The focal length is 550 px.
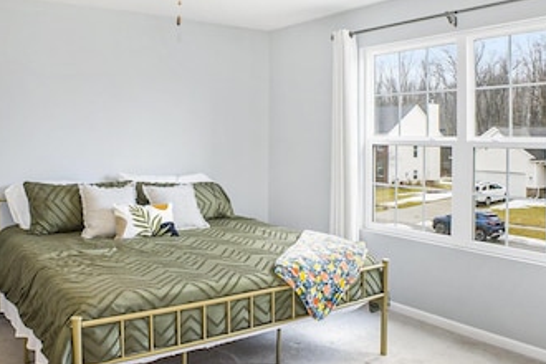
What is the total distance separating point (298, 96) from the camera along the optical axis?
521 cm

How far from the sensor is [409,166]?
14.6 ft

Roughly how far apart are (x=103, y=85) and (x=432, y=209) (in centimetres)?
280

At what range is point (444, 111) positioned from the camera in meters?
4.19

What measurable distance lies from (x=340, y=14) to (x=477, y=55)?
4.14 feet

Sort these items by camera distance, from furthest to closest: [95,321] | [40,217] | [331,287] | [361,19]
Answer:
[361,19], [40,217], [331,287], [95,321]

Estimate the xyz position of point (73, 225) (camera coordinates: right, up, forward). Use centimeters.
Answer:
(-146, -32, 393)

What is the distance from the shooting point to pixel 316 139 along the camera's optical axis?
505 centimetres

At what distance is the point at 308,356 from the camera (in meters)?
3.51

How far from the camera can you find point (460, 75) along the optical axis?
3.99 metres

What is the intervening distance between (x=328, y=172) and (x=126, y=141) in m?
1.79

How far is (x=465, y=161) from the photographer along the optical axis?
4.02 metres

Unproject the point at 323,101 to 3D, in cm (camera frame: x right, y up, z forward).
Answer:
(44, 72, 495)

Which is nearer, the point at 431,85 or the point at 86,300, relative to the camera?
the point at 86,300

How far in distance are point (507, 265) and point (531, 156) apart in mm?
718

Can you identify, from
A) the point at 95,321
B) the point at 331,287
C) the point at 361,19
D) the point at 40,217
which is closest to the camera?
the point at 95,321

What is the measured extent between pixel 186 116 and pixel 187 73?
40cm

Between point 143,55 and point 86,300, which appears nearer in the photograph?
point 86,300

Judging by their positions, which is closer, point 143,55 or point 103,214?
point 103,214

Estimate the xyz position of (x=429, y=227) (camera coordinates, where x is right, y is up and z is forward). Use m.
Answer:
(1.15, -0.33, 4.35)

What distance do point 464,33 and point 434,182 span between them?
1094 millimetres

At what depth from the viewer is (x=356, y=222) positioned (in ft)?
15.3

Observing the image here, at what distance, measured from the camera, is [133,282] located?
2711 mm
